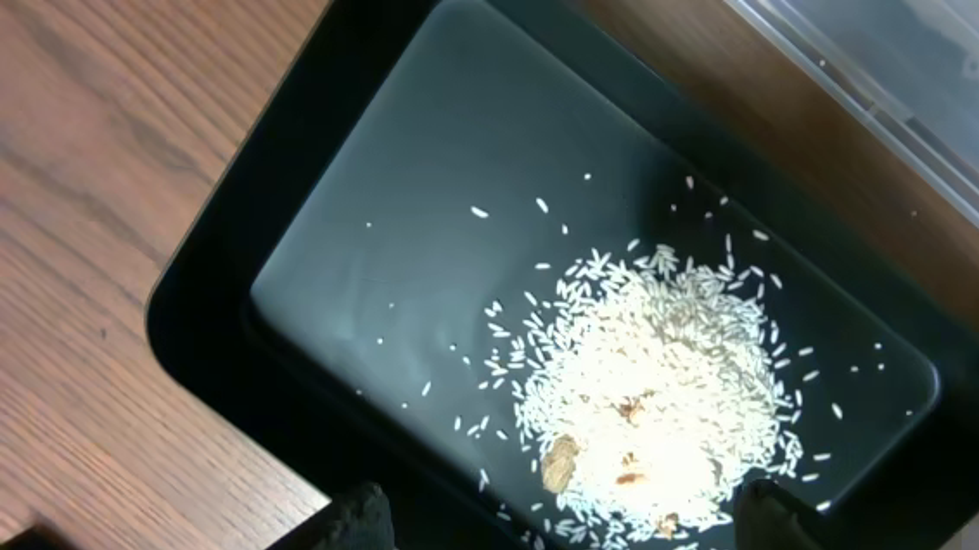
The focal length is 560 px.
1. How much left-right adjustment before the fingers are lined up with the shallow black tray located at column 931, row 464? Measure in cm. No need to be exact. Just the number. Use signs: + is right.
+14
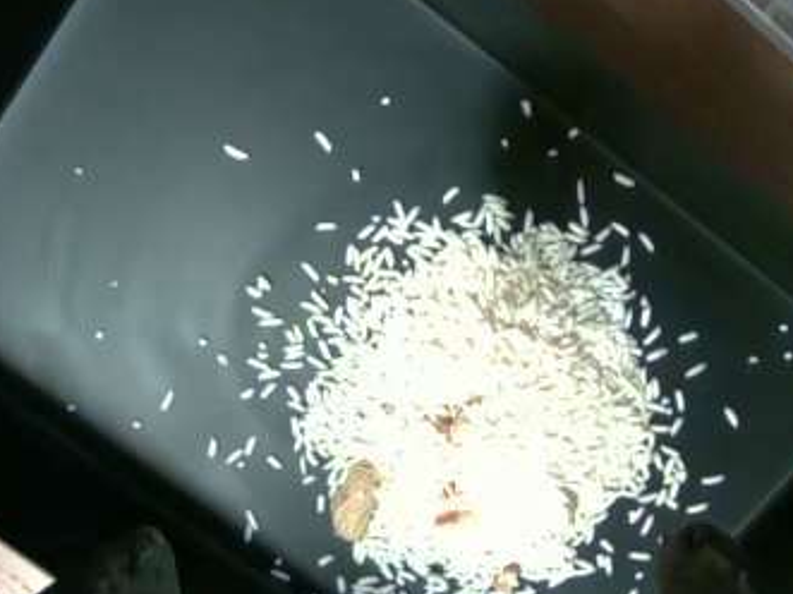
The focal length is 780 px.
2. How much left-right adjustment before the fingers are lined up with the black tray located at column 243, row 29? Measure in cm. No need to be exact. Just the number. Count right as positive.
-5
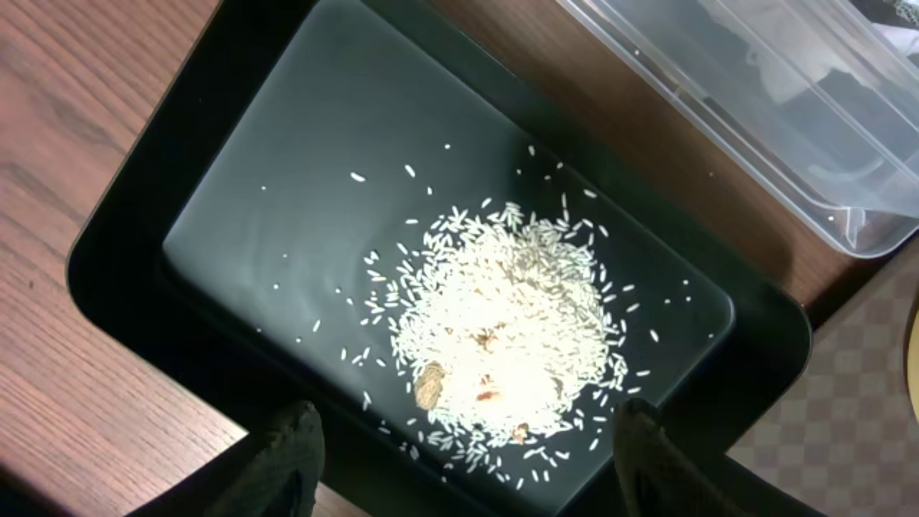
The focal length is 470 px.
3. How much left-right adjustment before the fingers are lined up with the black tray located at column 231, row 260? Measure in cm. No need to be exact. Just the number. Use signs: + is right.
-11
